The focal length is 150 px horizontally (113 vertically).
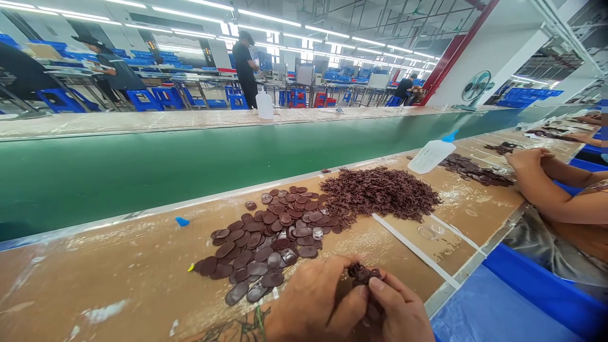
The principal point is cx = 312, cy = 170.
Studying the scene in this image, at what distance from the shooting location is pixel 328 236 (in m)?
0.313

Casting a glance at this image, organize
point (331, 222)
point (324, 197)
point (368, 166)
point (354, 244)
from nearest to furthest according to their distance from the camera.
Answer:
point (354, 244), point (331, 222), point (324, 197), point (368, 166)

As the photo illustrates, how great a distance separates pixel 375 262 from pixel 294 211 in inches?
7.93

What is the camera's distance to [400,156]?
64.8 cm

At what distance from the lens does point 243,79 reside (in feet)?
8.336

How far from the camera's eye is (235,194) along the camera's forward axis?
0.398 meters

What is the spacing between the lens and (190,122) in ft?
2.535

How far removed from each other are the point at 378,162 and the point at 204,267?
63.6 cm

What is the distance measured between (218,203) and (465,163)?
955mm

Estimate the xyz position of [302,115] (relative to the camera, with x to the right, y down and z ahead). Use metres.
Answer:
(-0.071, -0.531, 1.073)

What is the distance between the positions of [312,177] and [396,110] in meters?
1.756

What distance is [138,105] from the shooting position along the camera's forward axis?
2.603 meters

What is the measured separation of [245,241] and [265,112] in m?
0.930

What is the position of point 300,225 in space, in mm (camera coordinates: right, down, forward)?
(-25, 156, 320)

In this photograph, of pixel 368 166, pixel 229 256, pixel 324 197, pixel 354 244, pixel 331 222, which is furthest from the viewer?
pixel 368 166

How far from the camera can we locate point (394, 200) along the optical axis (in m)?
0.395

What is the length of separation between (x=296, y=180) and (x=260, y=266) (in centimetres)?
27.5

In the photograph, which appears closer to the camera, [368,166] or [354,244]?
[354,244]

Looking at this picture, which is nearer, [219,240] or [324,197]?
[219,240]

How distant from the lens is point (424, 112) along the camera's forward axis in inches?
68.37

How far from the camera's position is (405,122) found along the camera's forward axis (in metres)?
1.685

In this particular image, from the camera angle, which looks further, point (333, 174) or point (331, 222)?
point (333, 174)

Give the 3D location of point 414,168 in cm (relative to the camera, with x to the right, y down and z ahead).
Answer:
(38.9, -1.4, 56.2)
